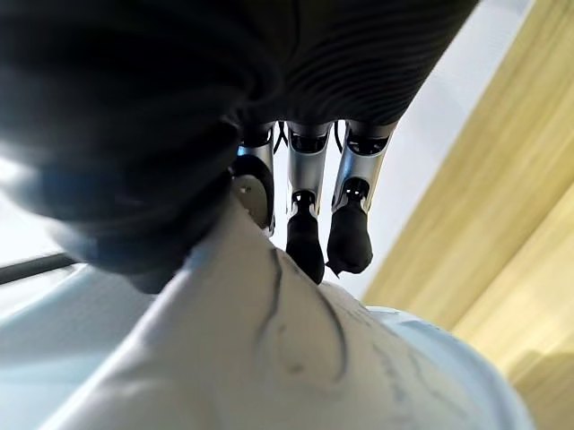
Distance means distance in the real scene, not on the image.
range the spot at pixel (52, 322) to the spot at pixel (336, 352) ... 75 millimetres
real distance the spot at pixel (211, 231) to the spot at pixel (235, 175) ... 45 millimetres
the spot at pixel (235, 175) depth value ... 107 millimetres
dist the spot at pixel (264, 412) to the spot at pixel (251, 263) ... 33 millimetres
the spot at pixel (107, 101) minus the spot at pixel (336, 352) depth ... -35 millimetres
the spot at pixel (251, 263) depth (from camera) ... 72 millimetres
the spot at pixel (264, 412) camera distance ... 57 millimetres
